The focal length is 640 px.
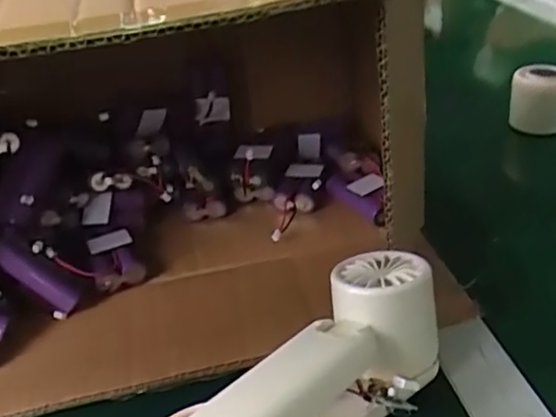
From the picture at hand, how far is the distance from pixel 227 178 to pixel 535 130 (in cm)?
32.3

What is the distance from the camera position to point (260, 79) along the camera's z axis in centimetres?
54.5

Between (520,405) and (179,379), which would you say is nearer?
(520,405)

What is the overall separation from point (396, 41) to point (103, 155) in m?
0.244

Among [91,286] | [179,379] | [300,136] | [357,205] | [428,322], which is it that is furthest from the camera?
[300,136]

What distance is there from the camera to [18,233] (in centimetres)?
43.7

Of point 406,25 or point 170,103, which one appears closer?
point 406,25

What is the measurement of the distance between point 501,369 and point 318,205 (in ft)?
0.676

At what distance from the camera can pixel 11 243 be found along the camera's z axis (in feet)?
1.406

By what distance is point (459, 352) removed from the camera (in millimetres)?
378

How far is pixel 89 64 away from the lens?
44.2 cm

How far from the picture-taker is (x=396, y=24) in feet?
1.247

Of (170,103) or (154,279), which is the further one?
(170,103)

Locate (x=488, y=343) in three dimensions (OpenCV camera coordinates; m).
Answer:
(0.129, 0.082, 0.385)

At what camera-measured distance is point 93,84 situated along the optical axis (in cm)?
47.2

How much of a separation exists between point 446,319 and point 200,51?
0.253 meters

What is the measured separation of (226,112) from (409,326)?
0.296 meters

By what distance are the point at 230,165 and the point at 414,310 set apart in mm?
244

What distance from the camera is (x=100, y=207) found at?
19.71 inches

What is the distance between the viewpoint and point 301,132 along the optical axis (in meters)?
0.586

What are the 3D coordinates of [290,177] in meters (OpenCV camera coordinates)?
(0.011, -0.027, 0.540)

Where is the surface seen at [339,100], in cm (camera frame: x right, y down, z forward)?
(6.0, -10.5, 62.2)

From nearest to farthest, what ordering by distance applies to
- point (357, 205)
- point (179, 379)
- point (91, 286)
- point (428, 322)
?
point (428, 322), point (179, 379), point (91, 286), point (357, 205)
